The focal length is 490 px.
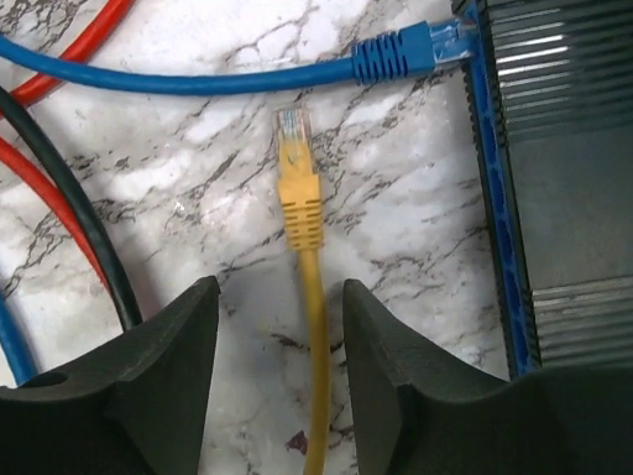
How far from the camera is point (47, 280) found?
0.158 meters

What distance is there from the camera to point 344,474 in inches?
6.32

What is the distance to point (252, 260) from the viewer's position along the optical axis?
0.156 metres

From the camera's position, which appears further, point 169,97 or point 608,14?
point 169,97

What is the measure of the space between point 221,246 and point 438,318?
0.238ft

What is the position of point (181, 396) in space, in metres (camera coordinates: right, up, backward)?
(-0.028, -0.033, -0.100)

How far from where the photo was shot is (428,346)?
9.4cm

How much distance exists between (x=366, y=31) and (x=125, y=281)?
0.350 feet

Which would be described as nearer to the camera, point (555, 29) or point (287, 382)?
point (555, 29)

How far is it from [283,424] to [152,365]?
0.289ft

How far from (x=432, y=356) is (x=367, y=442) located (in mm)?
23

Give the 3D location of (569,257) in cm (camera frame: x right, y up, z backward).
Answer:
(6.5, -0.5, -12.7)

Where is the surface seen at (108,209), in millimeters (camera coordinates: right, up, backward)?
(-68, 9, -156)

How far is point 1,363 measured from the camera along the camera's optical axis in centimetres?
16.1

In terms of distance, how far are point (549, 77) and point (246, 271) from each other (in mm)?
102

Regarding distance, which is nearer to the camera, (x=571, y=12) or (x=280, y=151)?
(x=571, y=12)

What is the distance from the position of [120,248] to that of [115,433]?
10.0cm

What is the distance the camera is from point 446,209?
0.500ft

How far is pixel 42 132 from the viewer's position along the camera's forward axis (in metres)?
0.144

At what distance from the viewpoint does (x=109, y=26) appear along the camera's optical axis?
147mm

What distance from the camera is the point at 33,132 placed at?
14.3cm
